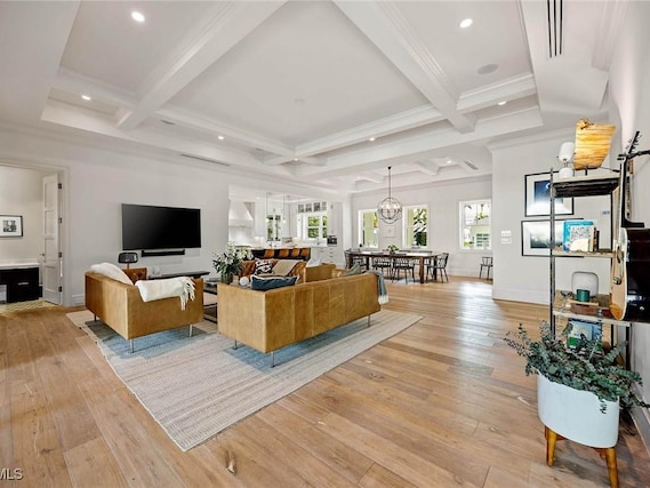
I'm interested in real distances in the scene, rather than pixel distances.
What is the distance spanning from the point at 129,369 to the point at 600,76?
5.81 meters

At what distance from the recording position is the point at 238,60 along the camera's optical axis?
344cm

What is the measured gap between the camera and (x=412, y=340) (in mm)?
3720

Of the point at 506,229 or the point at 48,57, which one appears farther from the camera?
the point at 506,229

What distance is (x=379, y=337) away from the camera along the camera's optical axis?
3.75 meters

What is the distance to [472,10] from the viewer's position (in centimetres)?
276

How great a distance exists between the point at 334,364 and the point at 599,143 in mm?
2688

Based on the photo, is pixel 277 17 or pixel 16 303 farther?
pixel 16 303

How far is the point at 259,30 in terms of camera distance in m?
2.96

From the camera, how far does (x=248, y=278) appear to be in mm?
4559

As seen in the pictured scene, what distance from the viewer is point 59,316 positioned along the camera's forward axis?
4449 millimetres

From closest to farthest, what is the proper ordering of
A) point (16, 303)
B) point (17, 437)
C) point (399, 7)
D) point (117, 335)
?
1. point (17, 437)
2. point (399, 7)
3. point (117, 335)
4. point (16, 303)

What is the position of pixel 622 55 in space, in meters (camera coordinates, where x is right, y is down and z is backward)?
(2.53, -1.62, -2.72)

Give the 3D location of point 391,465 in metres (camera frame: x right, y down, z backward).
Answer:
(0.36, 1.23, -1.69)

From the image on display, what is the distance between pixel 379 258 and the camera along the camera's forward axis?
988 centimetres

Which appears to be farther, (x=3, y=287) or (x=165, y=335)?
(x=3, y=287)

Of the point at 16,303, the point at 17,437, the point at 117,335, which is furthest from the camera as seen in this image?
the point at 16,303

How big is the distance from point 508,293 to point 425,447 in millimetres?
5073

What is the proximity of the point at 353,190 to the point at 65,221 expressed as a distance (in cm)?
866

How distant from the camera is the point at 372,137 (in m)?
5.76

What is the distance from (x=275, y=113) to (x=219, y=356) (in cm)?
388

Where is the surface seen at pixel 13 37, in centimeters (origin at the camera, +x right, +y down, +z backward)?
(-279, -184, -253)

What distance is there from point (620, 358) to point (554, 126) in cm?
400
